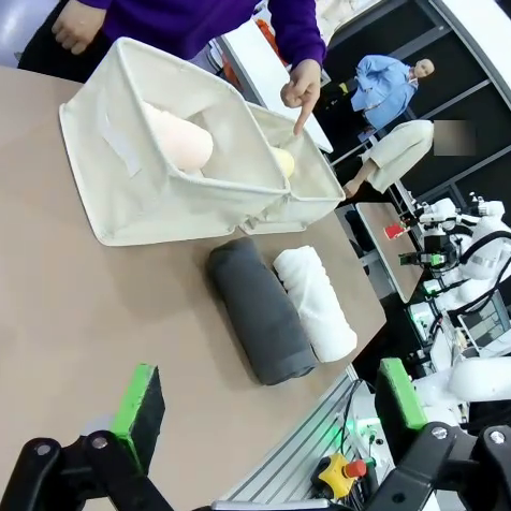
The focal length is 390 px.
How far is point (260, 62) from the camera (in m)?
1.397
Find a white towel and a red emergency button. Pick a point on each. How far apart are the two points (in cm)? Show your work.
White towel: at (317, 300), depth ~ 65.9 cm
Red emergency button: at (334, 469), depth ~ 73.6 cm
Offset in the image plane ~ 37.8 cm
Depth offset = 73.6 - 65.9 = 7.7 cm
Distance = sqrt(offset in the image plane**2 + depth offset**2) = sqrt(37.8**2 + 7.7**2) = 38.6 cm
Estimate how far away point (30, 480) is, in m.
0.076
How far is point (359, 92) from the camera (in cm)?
256.3
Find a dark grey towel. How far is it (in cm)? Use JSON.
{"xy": [258, 311], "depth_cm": 50.9}
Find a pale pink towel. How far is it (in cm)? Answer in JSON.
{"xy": [179, 137], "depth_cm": 52.5}
